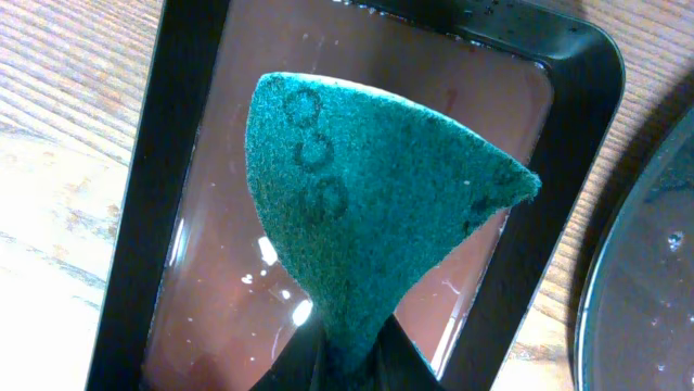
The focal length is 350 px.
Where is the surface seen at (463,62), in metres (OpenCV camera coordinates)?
(0.057, -0.067, 0.176)

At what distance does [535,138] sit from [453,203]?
0.455 ft

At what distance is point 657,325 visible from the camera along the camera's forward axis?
0.636 ft

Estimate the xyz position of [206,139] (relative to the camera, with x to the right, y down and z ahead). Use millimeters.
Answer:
(-75, -30, 185)

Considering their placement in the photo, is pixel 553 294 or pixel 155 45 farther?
pixel 553 294

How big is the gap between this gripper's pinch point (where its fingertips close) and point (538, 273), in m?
0.104

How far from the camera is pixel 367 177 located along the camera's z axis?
0.069 meters

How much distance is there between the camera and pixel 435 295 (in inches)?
7.83

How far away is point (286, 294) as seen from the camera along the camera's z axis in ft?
0.661

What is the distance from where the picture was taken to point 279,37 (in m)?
0.176

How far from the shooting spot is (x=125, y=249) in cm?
16.0

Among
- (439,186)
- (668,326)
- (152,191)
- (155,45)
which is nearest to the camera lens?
(439,186)

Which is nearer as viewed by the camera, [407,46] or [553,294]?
[407,46]

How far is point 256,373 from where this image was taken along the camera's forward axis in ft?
0.691

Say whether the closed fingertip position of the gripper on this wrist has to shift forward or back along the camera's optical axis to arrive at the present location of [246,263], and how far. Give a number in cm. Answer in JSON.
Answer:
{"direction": "forward", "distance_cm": 10.3}

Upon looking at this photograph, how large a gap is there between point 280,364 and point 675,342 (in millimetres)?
239

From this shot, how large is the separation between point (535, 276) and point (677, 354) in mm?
120

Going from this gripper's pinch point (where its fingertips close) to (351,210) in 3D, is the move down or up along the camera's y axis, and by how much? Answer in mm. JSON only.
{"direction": "up", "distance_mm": 31}

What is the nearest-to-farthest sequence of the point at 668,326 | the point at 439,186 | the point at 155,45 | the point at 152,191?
the point at 439,186 < the point at 155,45 < the point at 152,191 < the point at 668,326

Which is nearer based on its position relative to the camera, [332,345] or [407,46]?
[332,345]

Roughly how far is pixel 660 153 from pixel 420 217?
17.5 cm

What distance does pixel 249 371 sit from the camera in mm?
210

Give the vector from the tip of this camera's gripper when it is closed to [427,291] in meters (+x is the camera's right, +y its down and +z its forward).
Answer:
(0.045, 0.020, 0.103)

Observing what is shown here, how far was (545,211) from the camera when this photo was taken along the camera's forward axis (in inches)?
6.49

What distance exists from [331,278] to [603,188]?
0.183 metres

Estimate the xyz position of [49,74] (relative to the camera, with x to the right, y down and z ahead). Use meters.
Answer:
(-0.160, -0.065, 0.185)

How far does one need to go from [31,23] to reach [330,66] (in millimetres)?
156
